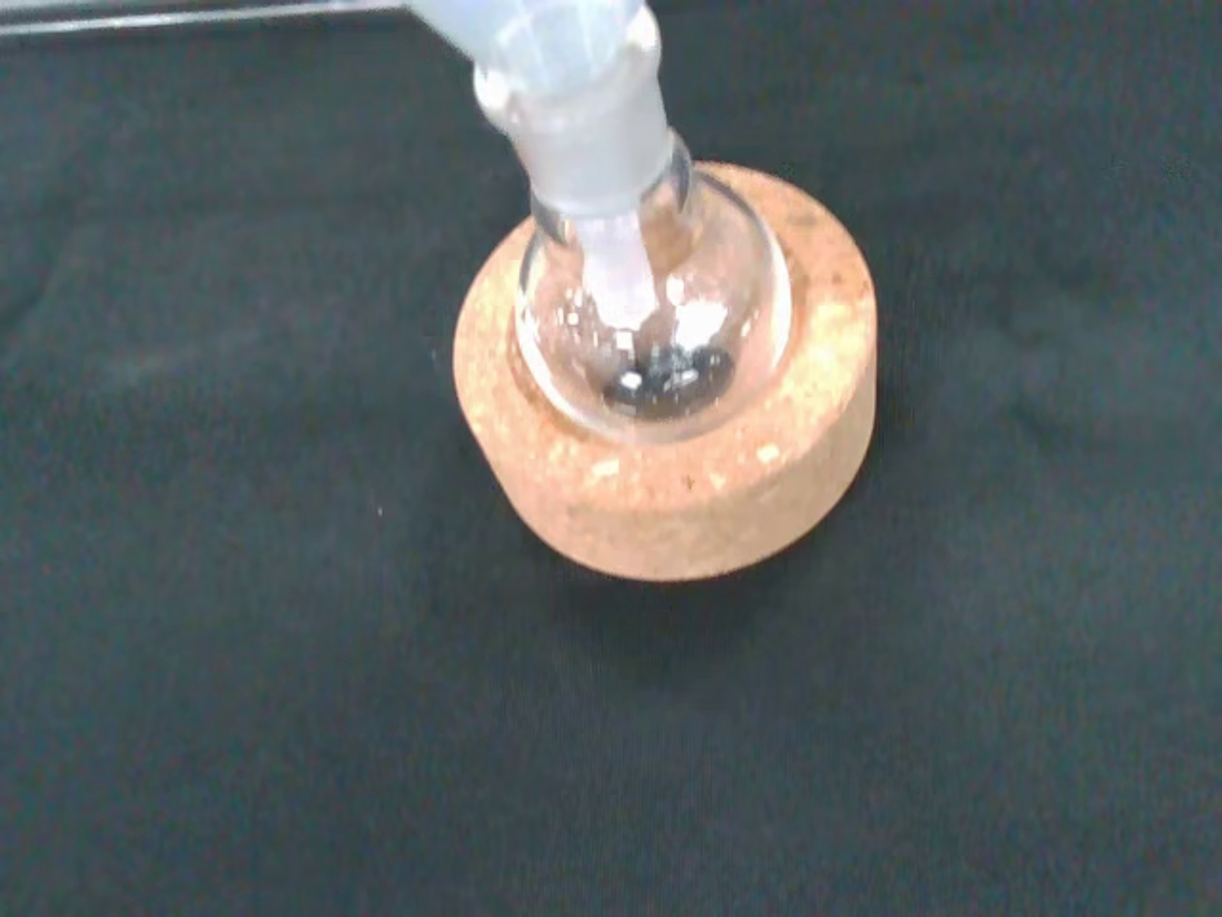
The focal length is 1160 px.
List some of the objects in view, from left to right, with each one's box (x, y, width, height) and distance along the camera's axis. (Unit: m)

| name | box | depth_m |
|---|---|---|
| cork ring stand | [454, 164, 422, 419] | 0.194 |
| clear glass flask | [516, 134, 276, 309] | 0.196 |

